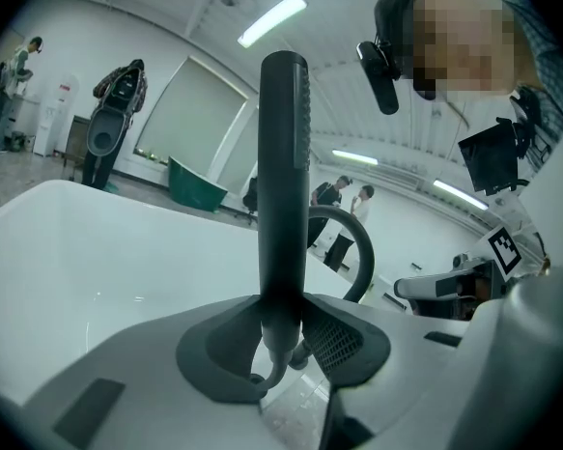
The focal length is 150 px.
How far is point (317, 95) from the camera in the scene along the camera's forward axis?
209.7 centimetres

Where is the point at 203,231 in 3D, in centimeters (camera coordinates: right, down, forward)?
(-39.3, 3.3, 67.8)

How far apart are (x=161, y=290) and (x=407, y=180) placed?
4.326 m

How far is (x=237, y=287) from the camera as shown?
925mm

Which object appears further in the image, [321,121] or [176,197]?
[321,121]

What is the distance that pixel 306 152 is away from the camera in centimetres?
7.2

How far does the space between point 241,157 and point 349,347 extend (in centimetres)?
359.3

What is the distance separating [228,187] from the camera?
326.1cm

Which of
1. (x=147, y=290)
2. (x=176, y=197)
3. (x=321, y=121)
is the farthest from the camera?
(x=321, y=121)

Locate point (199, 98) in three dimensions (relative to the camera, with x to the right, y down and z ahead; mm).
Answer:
(-1532, -2403, 1977)

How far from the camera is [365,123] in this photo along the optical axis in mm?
2226

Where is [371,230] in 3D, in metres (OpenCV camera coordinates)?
(2.446, 0.153, 3.645)

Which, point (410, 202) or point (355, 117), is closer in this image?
point (355, 117)

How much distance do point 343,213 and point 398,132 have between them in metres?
3.060

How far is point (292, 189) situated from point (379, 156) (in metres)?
3.951

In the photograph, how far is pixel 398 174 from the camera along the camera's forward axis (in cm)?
282.4

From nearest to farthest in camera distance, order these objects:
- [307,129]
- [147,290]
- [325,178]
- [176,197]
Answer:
[307,129], [147,290], [176,197], [325,178]

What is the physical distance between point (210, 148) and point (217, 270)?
9.288ft

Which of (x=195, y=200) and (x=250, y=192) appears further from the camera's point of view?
(x=250, y=192)

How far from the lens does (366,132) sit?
8.106 ft

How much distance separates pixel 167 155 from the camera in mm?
2154

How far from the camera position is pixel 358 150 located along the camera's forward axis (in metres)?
3.002

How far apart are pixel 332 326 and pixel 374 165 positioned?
14.055 feet
